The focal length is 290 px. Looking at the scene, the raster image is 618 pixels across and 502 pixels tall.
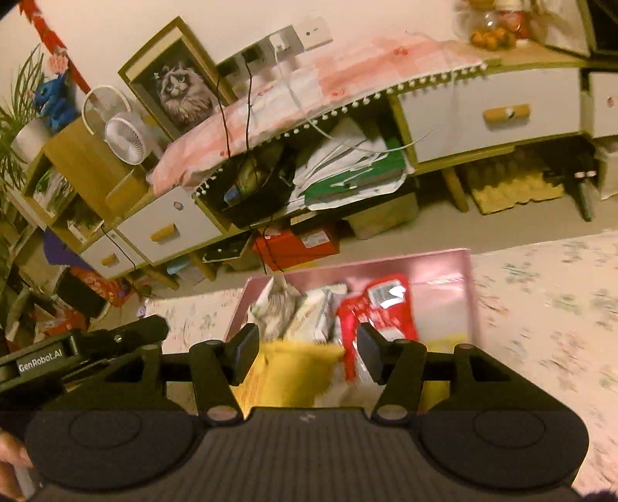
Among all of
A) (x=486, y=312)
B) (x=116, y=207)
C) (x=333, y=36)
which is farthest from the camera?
(x=116, y=207)

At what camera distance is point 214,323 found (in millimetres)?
392

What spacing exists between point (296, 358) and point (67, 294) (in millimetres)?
1748

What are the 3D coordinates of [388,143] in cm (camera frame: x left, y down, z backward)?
(-18.6, -27.0, -59.3)

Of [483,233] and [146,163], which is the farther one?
[146,163]

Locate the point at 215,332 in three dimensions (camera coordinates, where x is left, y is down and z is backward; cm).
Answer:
(12.6, 9.7, -37.7)

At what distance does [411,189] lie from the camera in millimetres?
665

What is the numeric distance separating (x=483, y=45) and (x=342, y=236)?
2.273 feet

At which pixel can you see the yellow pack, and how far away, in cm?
[297, 371], 21.7 cm

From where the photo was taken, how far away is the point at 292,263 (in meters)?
0.865

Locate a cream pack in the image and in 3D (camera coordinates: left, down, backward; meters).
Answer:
(315, 315), at (-0.009, 0.053, -0.287)

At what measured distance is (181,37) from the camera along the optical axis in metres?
0.577

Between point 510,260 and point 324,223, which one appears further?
point 324,223

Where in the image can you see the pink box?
[444,270]

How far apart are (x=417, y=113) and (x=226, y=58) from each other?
1.873 feet

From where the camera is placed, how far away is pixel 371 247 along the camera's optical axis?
791 millimetres

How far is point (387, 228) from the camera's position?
0.797 meters

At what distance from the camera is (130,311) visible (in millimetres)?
1226

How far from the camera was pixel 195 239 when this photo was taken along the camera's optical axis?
83.6 centimetres

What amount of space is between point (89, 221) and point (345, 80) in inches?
43.42
